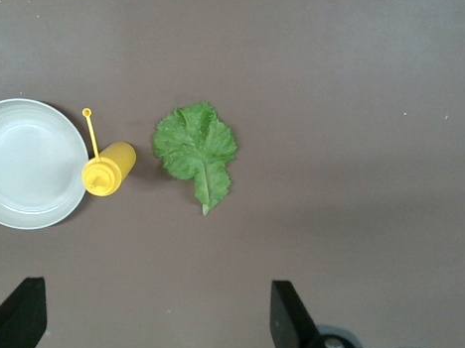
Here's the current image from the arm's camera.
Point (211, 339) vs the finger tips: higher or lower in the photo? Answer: Lower
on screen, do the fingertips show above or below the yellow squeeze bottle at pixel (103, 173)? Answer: Below
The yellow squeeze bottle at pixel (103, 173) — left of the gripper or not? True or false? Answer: True
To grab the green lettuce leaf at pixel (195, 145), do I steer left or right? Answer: Right
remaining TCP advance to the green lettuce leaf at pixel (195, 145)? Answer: Around 40.9 centimetres
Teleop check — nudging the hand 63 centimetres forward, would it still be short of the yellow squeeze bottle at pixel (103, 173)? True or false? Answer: False
